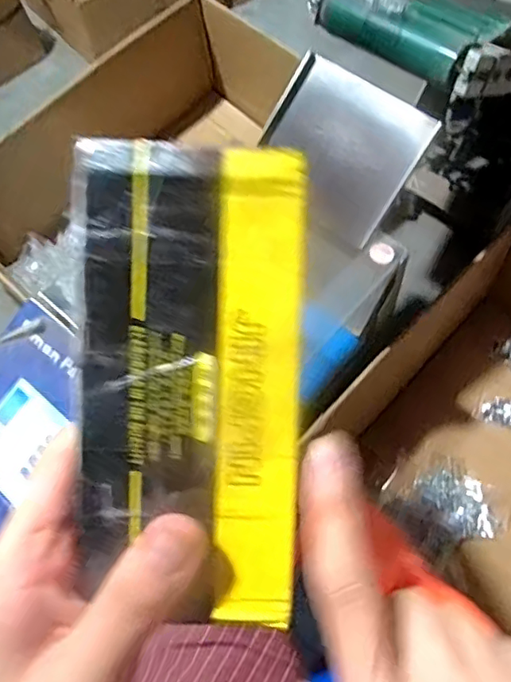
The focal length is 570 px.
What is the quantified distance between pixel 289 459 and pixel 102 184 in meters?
0.11

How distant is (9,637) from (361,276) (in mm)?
443

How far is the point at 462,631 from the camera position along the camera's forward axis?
0.20m

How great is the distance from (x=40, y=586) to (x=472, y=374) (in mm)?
802

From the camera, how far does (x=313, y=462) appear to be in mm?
204

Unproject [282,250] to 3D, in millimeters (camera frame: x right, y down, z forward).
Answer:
(10, -31, 195)

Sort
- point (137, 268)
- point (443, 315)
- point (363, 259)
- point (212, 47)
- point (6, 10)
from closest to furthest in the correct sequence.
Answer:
point (137, 268) → point (363, 259) → point (443, 315) → point (212, 47) → point (6, 10)

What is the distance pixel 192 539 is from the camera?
194 mm

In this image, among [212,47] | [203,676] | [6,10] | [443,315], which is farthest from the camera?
[6,10]

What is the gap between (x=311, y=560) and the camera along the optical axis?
0.635ft

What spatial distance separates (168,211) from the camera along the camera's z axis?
0.638 feet

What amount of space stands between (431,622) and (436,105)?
0.98 metres

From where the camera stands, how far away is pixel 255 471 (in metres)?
0.20

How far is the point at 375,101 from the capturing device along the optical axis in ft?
1.92

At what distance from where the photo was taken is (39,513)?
199 mm

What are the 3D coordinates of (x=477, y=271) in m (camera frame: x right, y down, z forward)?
(0.313, -0.098, 0.776)

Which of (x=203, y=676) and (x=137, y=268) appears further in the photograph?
(x=203, y=676)

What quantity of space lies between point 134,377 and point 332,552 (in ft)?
0.29

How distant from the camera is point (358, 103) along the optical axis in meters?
0.59

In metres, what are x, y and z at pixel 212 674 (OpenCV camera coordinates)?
(-0.030, 0.242, 0.427)

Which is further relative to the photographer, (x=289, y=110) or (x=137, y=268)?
(x=289, y=110)

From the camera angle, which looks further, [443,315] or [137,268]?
[443,315]

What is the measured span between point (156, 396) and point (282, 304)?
5.3 centimetres
